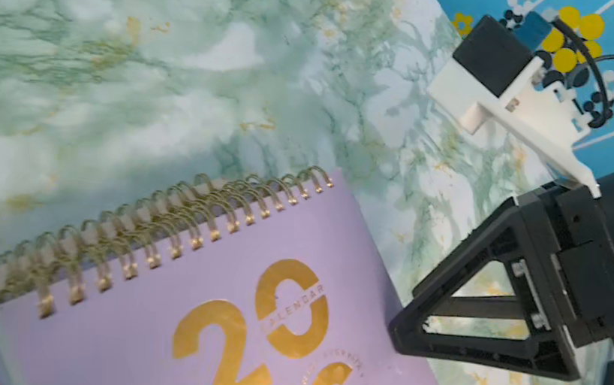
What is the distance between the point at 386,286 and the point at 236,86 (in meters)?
0.157

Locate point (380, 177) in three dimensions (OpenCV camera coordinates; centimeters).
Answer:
(5.9, -1.2, 38.1)

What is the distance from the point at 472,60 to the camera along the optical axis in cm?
22.9

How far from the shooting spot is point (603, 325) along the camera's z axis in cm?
18.7

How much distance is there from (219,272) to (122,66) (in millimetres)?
143

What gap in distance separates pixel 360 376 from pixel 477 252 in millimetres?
71

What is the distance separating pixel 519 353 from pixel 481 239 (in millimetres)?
48

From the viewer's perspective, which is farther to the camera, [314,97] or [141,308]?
[314,97]

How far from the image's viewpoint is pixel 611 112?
59.6cm

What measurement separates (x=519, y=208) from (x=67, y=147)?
0.205 m

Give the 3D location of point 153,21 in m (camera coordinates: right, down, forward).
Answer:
(-0.088, -0.095, 0.308)

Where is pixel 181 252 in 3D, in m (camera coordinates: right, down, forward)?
(-0.043, 0.020, 0.188)

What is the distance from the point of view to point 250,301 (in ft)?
0.654

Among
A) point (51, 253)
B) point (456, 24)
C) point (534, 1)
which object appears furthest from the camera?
point (456, 24)

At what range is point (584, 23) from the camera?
0.576 metres

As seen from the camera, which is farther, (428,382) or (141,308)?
(428,382)

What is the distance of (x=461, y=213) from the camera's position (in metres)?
0.431

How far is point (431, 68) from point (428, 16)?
0.257 ft

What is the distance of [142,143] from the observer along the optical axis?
10.71 inches

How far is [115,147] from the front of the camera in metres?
0.263

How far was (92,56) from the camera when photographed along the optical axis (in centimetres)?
27.5

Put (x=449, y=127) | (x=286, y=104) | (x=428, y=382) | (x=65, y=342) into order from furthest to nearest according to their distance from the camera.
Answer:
(x=449, y=127)
(x=286, y=104)
(x=428, y=382)
(x=65, y=342)

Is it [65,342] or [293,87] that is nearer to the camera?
[65,342]
